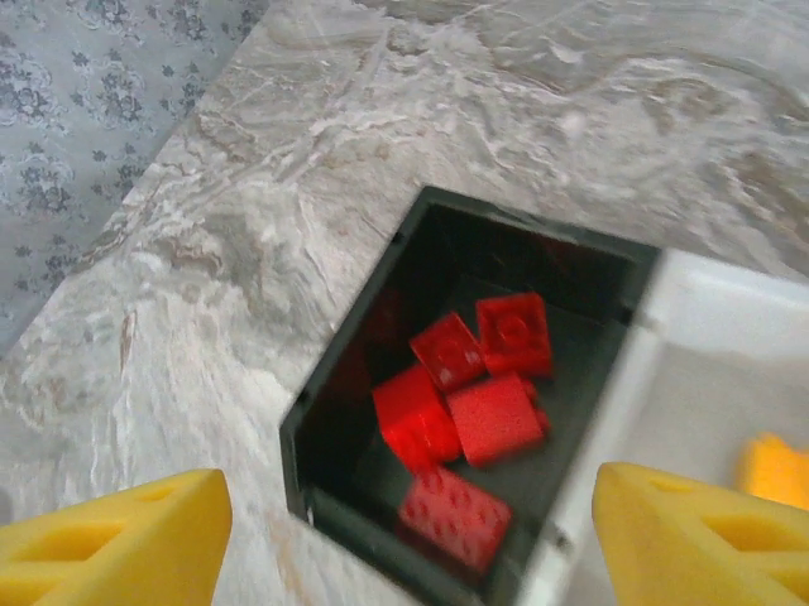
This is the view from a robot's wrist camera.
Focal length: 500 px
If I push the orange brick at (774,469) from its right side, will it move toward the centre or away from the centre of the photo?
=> toward the centre
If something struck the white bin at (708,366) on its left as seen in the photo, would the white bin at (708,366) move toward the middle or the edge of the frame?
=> the edge
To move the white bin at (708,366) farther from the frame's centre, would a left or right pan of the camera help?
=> left
